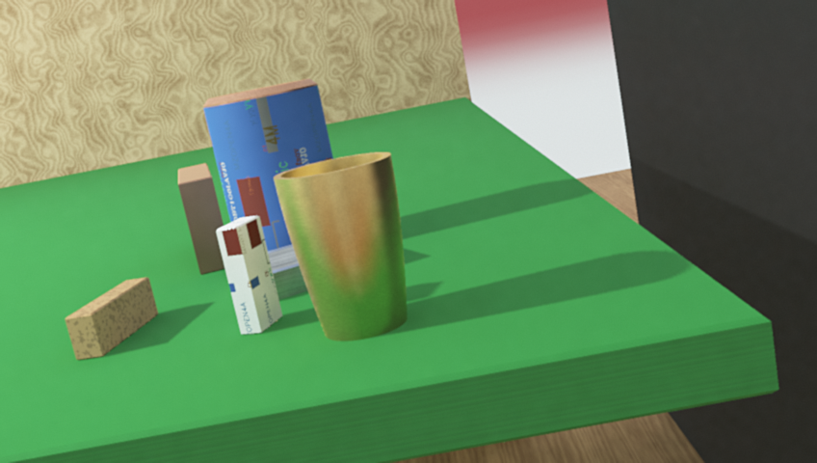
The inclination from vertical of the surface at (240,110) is 0 degrees.
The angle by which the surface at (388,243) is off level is 84 degrees.
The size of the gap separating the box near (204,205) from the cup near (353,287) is 18 centimeters.
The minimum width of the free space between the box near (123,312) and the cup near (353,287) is 11 centimeters.
